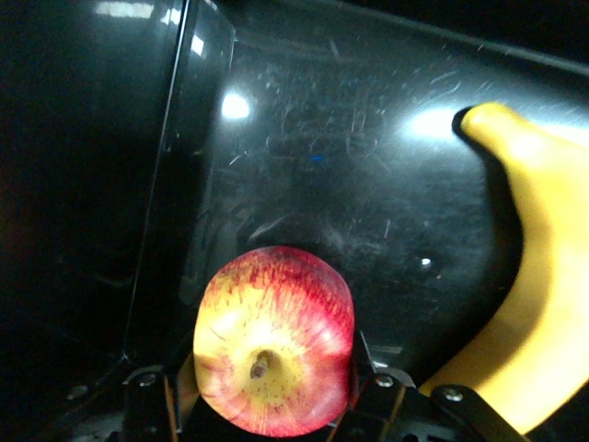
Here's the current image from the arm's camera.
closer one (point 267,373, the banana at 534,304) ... Point 267,373.
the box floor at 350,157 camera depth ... 7.0 inches.
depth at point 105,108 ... 5.5 inches.
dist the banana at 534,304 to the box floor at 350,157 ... 4.2 inches.
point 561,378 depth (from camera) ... 5.9 inches.
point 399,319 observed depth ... 7.6 inches.
